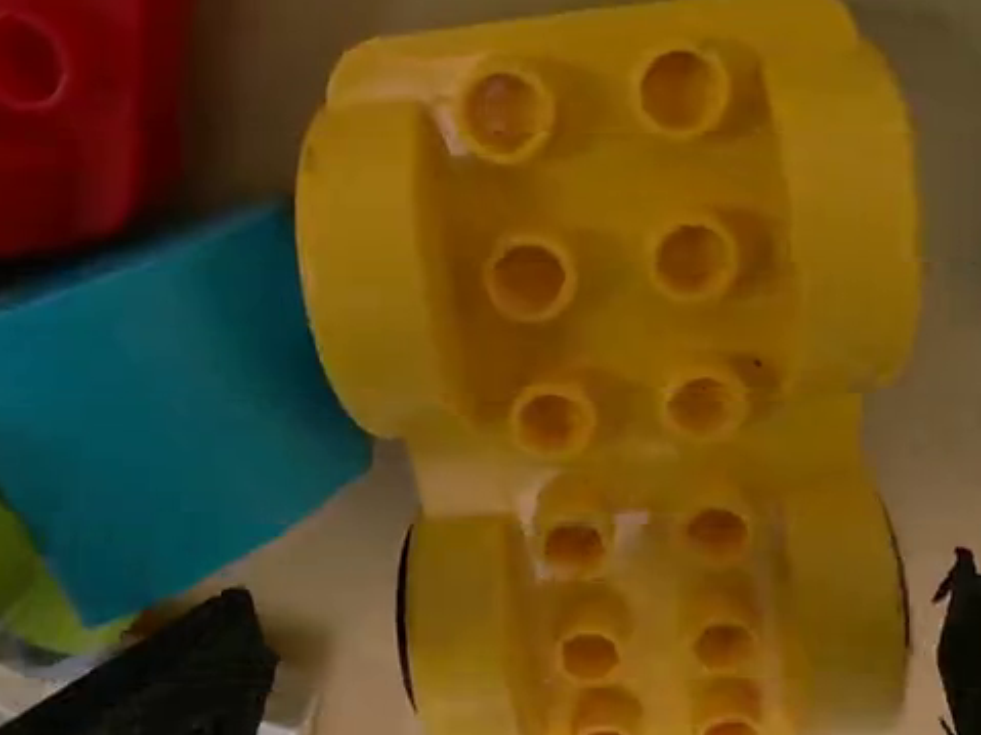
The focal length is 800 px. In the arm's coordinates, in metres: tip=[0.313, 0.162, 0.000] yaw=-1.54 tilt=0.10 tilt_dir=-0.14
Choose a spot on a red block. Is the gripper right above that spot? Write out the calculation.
Red block: at (50, 41)
Going straight down, the gripper lands at: (603, 617)
Error right in the image ≈ -0.052 m
Error up in the image ≈ 0.066 m
Image right, in the arm's axes = (cos(yaw), sin(yaw)) = (cos(-1.54), sin(-1.54)) = (0.031, -1.000)
Image up, in the arm's axes = (-sin(yaw), cos(yaw)) = (1.000, 0.031)
Move = error right × image right + error up × image up = -0.052 × (0.031, -1.000) + 0.066 × (1.000, 0.031) = (0.064, 0.054) m
Target = tip + move = (0.313, 0.162) + (0.064, 0.054) = (0.377, 0.216) m
Distance to move = √(0.064² + 0.054²) = 0.084 m
Lined up (within 0.02 m)? 0.084 ≥ 0.02, so no
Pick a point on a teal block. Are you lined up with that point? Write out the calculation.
Teal block: at (154, 392)
Going straight down, the gripper lands at: (603, 617)
Error right in the image ≈ -0.045 m
Error up in the image ≈ 0.032 m
Image right, in the arm's axes = (cos(yaw), sin(yaw)) = (cos(-1.54), sin(-1.54)) = (0.031, -1.000)
Image up, in the arm's axes = (-sin(yaw), cos(yaw)) = (1.000, 0.031)
Move = error right × image right + error up × image up = -0.045 × (0.031, -1.000) + 0.032 × (1.000, 0.031) = (0.031, 0.046) m
Target = tip + move = (0.313, 0.162) + (0.031, 0.046) = (0.344, 0.208) m
Distance to move = √(0.031² + 0.046²) = 0.055 m
Lined up (within 0.02 m)? 0.055 ≥ 0.02, so no
